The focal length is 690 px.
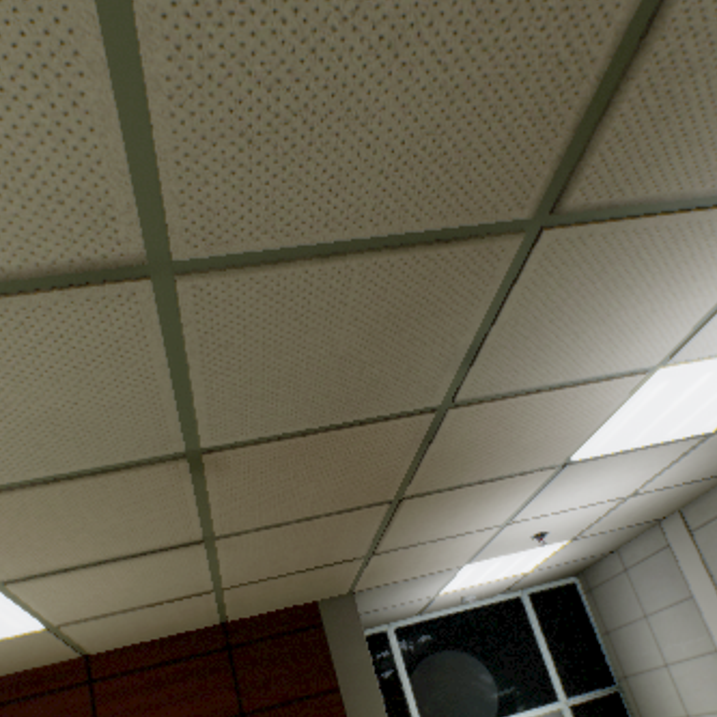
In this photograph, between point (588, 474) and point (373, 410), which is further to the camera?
point (588, 474)

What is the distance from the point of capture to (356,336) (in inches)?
85.5

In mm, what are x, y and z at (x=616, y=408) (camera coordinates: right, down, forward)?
(1250, 265, 3356)

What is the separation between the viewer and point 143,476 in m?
2.56

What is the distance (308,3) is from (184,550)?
2.72 meters

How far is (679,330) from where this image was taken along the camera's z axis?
278 centimetres

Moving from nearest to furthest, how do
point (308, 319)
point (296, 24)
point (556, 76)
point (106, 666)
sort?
point (296, 24) < point (556, 76) < point (308, 319) < point (106, 666)

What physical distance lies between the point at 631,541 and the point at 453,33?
6.24 metres

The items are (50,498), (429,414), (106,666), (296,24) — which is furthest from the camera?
(106,666)

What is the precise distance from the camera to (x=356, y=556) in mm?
4345

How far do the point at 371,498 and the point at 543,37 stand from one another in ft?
7.93

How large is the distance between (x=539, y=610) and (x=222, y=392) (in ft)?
20.7

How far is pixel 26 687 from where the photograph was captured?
14.9 ft

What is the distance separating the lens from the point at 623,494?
15.9ft

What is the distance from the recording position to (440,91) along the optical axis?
4.95 feet

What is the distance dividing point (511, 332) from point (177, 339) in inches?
44.4

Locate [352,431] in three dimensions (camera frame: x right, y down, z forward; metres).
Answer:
(-0.03, 0.31, 2.73)

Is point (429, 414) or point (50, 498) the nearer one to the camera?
point (50, 498)

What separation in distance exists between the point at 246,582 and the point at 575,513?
2453 mm

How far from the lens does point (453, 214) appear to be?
183cm

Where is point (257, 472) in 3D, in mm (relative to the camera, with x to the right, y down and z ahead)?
(-422, 490, 2814)

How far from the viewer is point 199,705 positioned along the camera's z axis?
462 centimetres
